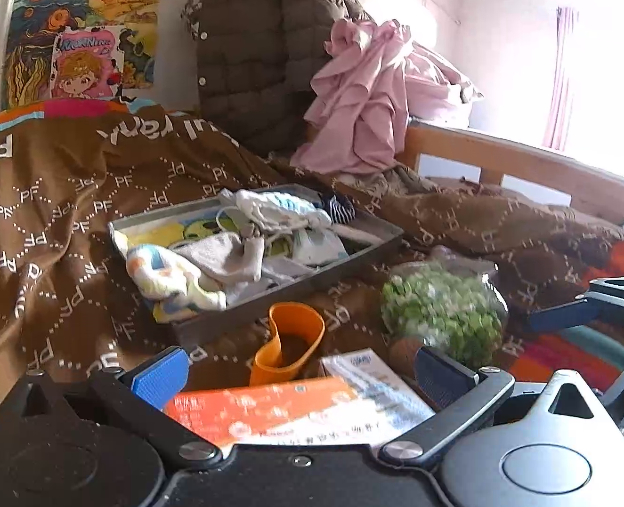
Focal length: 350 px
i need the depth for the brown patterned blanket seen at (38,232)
Around 35.7 centimeters.

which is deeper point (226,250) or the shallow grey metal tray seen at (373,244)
The shallow grey metal tray seen at (373,244), by depth.

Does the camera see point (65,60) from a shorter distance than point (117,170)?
Nope

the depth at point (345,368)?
Around 27.0 centimeters.

